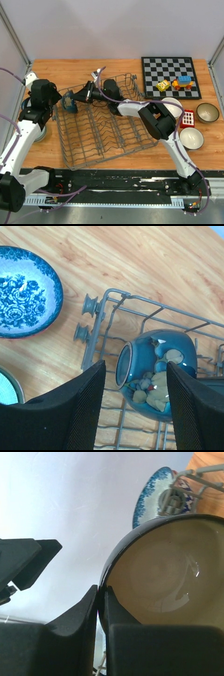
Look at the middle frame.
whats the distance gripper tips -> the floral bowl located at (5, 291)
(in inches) 9.4in
